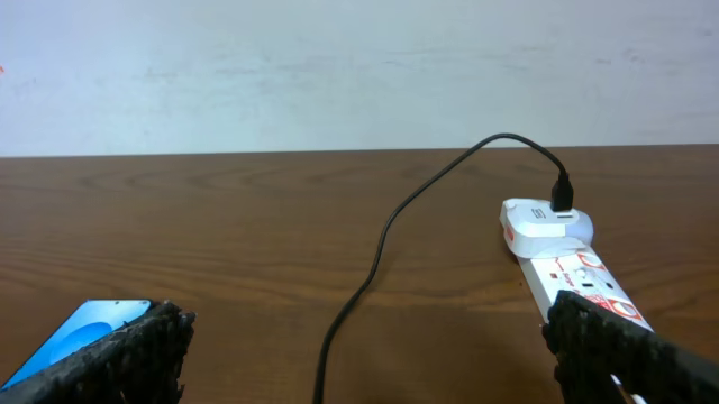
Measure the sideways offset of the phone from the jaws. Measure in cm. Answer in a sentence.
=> My estimate is 23.0 centimetres left.
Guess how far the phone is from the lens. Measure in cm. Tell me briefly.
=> About 32.4 centimetres.
